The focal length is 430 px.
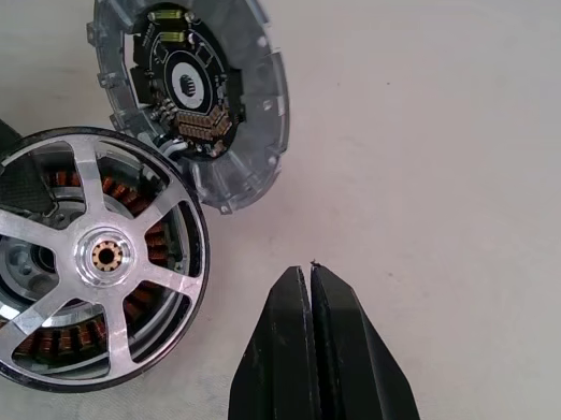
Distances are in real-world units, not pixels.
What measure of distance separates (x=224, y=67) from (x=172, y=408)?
0.398 feet

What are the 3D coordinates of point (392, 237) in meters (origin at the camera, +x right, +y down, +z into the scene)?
(0.057, 0.014, 0.221)

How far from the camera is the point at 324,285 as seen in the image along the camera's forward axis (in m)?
0.09

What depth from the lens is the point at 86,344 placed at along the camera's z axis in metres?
0.14

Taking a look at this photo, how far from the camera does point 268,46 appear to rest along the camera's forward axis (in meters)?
0.11

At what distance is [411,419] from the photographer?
0.208 feet

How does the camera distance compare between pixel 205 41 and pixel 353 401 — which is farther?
pixel 205 41

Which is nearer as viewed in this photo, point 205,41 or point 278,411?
point 278,411

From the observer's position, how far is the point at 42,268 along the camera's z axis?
0.14 meters

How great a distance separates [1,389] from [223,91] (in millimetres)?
128

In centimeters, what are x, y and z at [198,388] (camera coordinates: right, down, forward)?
(-3.1, 6.8, 15.9)

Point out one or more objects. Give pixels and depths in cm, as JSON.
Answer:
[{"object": "spoked rotor", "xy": [71, 257], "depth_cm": 13.3}]

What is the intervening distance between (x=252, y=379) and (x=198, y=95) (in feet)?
0.34

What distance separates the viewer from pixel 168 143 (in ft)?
0.52

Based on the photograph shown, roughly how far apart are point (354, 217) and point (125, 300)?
12.2cm

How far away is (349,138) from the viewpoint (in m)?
0.26

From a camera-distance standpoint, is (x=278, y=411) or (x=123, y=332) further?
(x=123, y=332)

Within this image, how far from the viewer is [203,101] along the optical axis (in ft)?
0.47
